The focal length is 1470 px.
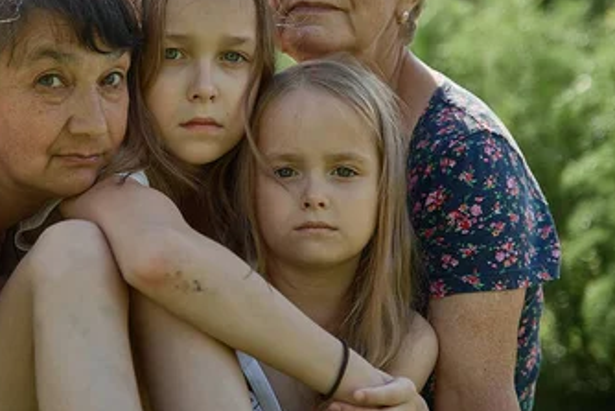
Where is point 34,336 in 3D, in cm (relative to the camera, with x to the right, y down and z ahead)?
(-50, 24, 264)

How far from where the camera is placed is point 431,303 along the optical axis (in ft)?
10.3

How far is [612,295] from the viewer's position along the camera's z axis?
5427 millimetres

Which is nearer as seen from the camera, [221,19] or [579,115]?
[221,19]

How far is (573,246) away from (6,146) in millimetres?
3222

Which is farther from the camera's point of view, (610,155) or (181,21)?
(610,155)

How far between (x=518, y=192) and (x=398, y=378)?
0.57 metres

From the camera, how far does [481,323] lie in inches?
121

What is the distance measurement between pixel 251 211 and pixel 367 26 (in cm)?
56

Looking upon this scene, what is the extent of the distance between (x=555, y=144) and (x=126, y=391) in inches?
148

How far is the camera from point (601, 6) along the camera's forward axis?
28.9 feet

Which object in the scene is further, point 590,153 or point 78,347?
point 590,153

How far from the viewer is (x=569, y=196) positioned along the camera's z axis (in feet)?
20.1

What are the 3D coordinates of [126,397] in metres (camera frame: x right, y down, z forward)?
(-0.32, 0.34, 2.59)

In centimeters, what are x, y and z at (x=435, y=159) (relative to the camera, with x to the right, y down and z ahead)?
(28, -10, 319)

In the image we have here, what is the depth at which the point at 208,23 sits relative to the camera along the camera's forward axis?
3059mm

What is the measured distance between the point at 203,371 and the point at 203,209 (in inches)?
24.9

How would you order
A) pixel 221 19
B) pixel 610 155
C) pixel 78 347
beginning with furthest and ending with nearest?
pixel 610 155, pixel 221 19, pixel 78 347

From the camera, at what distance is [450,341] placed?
3084mm

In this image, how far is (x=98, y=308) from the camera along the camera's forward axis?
8.62 feet

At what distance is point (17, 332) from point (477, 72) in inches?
161

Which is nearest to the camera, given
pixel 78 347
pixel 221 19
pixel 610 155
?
pixel 78 347

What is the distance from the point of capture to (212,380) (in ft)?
8.72
